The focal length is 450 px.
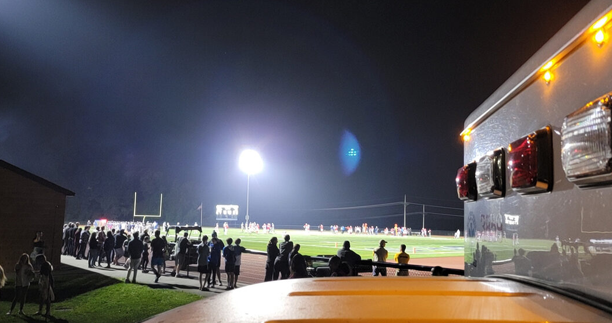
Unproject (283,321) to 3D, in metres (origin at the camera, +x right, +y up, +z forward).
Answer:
(-0.07, -0.52, 1.45)

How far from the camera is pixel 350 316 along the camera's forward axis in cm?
148

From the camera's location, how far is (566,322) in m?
1.42

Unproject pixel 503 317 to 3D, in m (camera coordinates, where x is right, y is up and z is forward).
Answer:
(0.65, -0.51, 1.47)

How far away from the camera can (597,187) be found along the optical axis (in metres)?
1.74

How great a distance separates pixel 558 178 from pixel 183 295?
1309 cm

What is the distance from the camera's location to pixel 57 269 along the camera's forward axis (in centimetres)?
1886

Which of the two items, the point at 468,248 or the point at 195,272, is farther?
the point at 195,272

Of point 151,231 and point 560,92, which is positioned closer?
point 560,92

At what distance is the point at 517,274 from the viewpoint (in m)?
2.55

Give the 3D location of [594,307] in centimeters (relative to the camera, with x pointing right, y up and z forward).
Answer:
(110, -55, 169)

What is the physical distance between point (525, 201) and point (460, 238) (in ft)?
197

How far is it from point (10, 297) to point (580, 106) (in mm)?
15180

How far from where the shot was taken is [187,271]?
58.9 feet

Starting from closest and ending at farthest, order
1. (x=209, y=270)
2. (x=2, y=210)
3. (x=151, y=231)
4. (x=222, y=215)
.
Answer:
(x=209, y=270), (x=2, y=210), (x=151, y=231), (x=222, y=215)

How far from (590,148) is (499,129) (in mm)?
1392

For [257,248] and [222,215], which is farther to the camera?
[222,215]

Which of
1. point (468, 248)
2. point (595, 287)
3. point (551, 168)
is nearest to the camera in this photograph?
point (595, 287)

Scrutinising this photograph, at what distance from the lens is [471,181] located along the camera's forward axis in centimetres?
352

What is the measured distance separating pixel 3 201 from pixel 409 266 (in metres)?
18.6

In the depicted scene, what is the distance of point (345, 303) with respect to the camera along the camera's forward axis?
1.71 m

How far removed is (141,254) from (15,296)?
4.55 m

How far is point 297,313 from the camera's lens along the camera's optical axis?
1.56 metres
